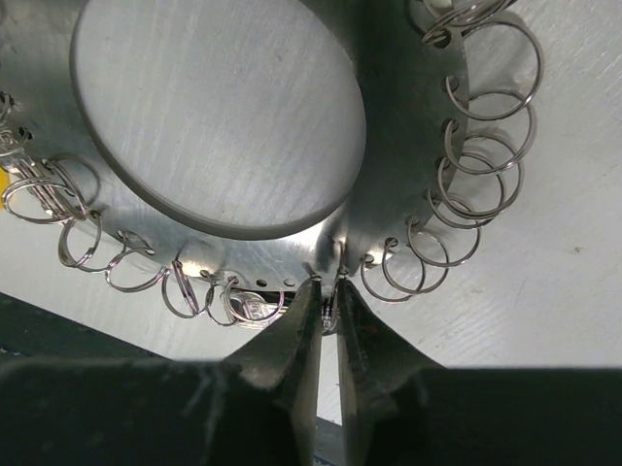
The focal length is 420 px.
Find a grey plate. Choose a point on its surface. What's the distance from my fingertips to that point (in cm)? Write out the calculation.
Where the fingertips would meet: pixel (328, 287), depth ~ 14.9 cm
Grey plate: pixel (195, 94), depth ~ 12.1 cm
Ahead = object depth - fingertip depth = 12.1 - 14.9 = -2.8 cm
Right of the fingertips ~ -3.8 cm
Down from the fingertips ~ -5.9 cm
Straight-line distance = sqrt(ahead**2 + right**2 + down**2) = sqrt((-2.8)**2 + (-3.8)**2 + (-5.9)**2) = 7.6 cm
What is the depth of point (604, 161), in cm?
11.8
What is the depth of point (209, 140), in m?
0.13
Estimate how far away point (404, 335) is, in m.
0.18
